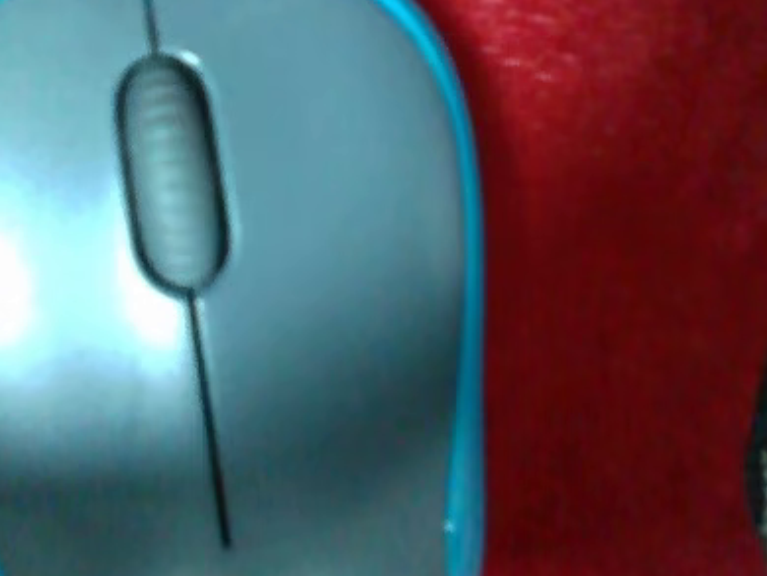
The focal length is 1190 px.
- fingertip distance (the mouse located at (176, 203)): 3.2 centimetres
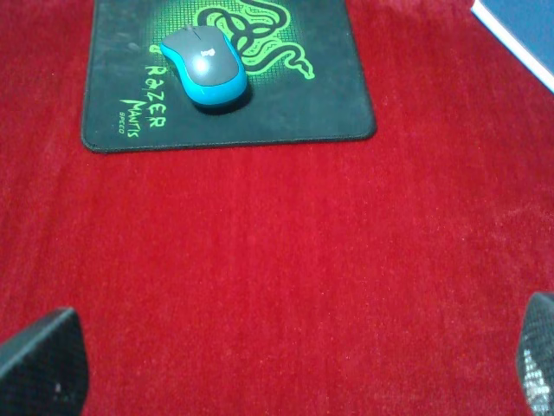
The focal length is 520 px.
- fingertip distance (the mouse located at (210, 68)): 34.5 centimetres
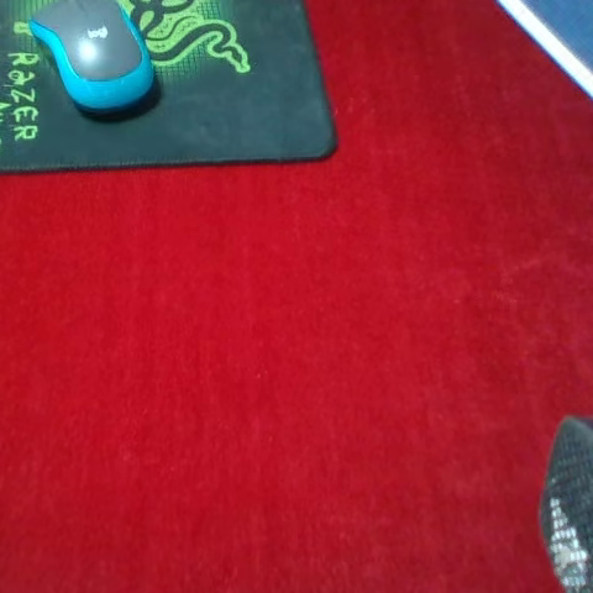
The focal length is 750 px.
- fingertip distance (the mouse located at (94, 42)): 36.2 centimetres
